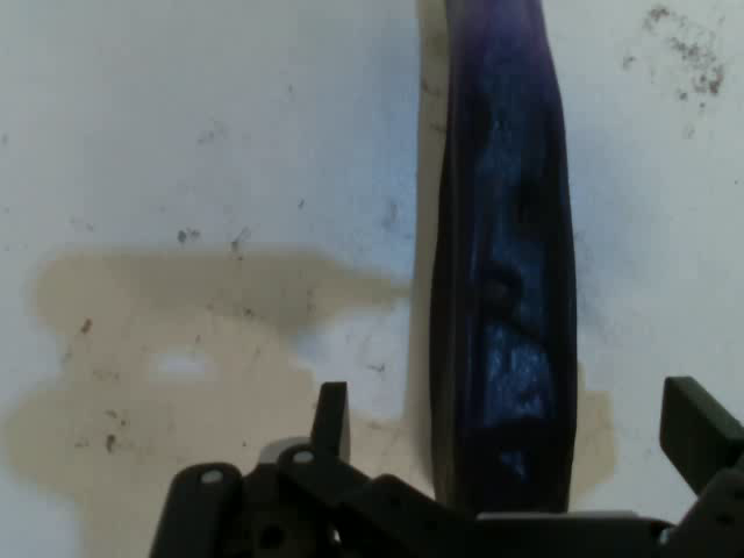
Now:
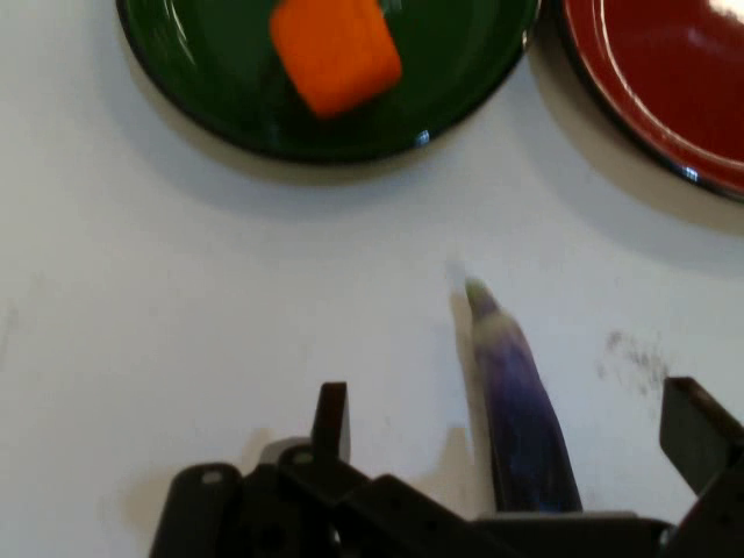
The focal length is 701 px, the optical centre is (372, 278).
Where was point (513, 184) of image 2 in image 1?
out of view
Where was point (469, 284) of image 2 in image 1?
out of view
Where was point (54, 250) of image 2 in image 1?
out of view
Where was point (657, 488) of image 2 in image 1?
[670, 238]
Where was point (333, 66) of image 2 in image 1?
out of view
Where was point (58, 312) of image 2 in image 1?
out of view
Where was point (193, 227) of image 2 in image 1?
out of view
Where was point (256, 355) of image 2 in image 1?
out of view
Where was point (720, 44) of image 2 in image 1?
out of view
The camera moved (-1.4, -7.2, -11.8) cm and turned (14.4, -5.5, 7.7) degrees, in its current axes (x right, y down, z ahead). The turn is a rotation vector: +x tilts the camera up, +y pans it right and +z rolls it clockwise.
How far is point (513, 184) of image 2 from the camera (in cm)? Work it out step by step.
In image 1: out of view, so can't triangulate
Estimated depth ≈ 37.6 cm
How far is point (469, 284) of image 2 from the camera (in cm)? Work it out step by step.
In image 1: out of view, so can't triangulate
Estimated depth ≈ 34.4 cm
